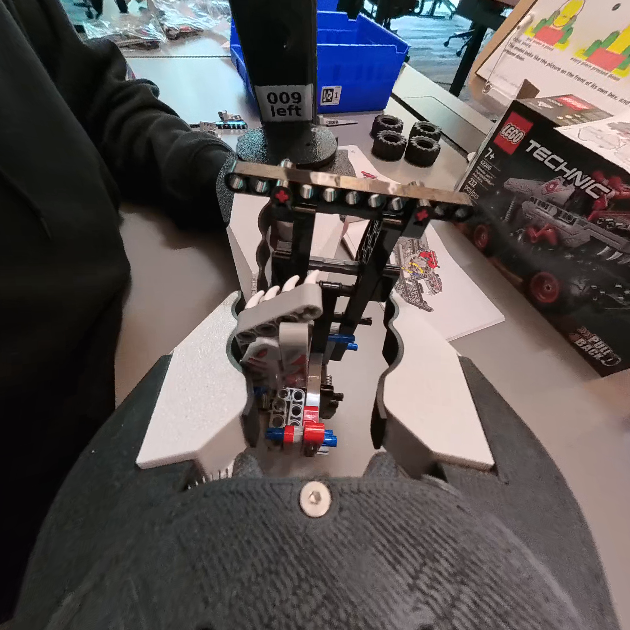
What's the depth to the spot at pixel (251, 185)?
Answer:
9.4cm
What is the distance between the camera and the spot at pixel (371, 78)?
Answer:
50.4cm
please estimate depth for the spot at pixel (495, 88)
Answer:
37.7cm
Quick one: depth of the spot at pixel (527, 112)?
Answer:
26.4cm
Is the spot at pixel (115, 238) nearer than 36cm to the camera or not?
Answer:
yes
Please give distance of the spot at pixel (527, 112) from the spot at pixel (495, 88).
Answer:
17.2cm
